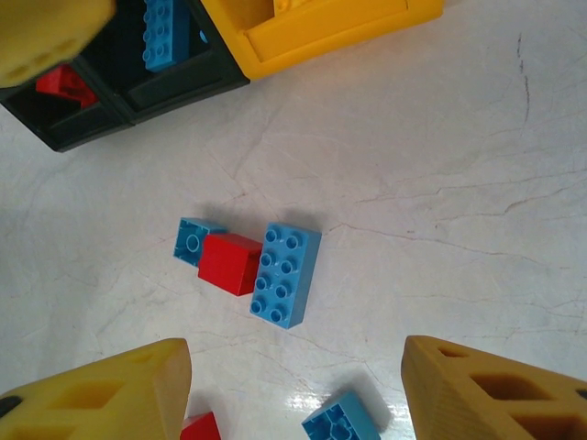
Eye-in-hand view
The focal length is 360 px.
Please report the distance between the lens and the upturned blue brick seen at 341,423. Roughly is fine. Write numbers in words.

Two hundred thirteen millimetres

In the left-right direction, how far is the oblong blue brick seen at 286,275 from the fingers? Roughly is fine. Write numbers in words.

Four millimetres left

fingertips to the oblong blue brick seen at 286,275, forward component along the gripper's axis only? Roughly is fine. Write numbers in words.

One hundred twenty-three millimetres

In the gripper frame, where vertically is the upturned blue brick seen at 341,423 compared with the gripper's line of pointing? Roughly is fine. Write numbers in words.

One hundred thirty millimetres down

